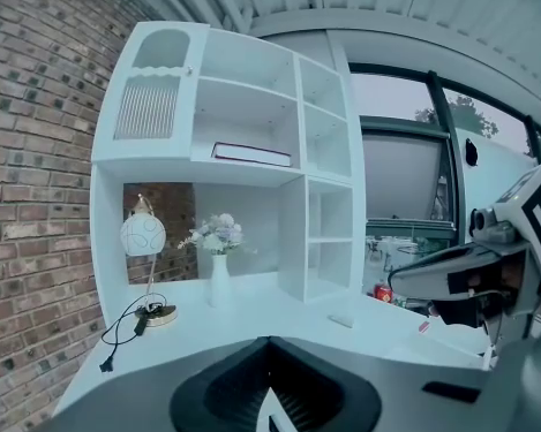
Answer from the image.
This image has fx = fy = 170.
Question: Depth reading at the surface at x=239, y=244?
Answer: 60.5 cm

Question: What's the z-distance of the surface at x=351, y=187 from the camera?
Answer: 76.6 cm

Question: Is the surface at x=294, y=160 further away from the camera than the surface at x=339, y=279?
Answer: No

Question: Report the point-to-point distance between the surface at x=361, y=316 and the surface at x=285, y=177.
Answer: 58.8 cm

